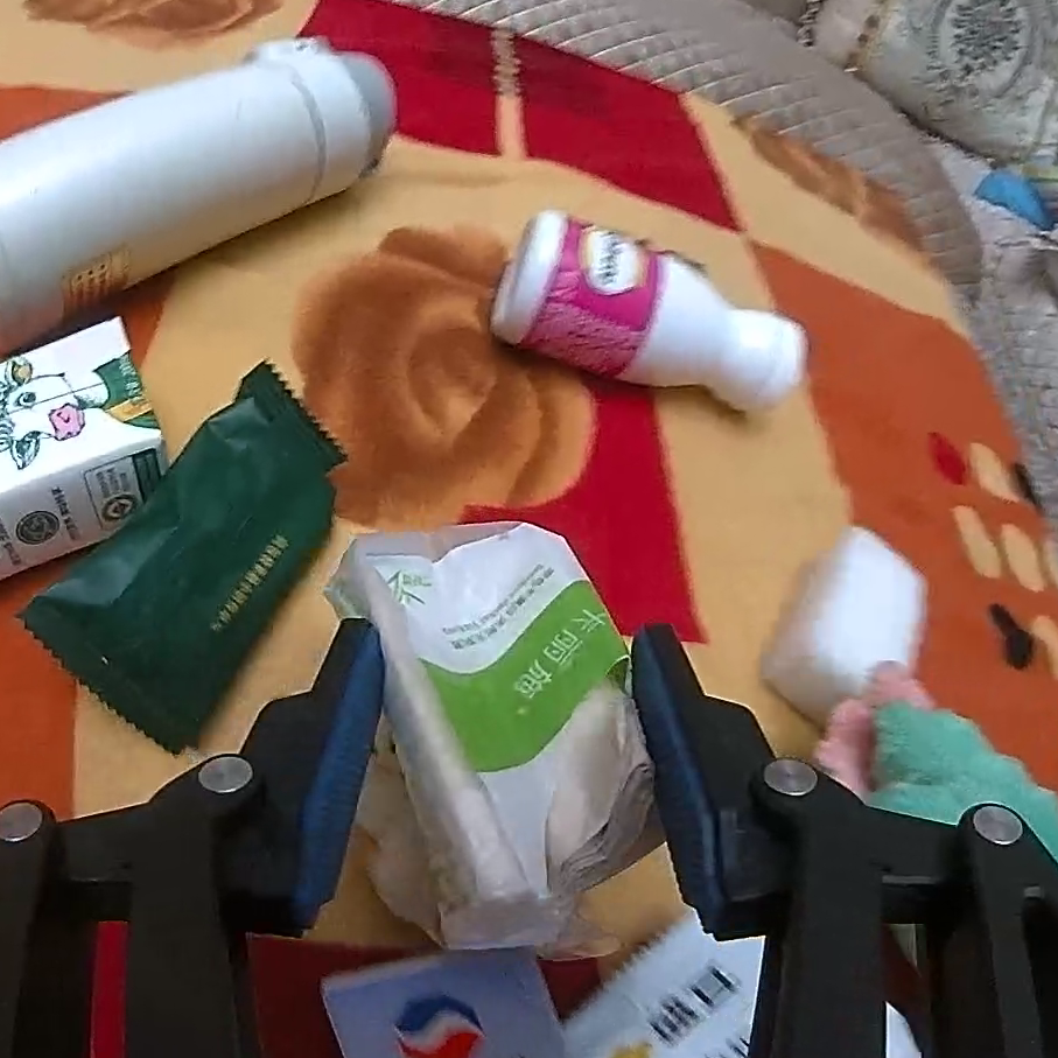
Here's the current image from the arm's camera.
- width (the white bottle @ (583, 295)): 1.8 inches
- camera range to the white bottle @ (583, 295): 9.0 inches
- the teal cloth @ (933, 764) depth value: 5.4 inches
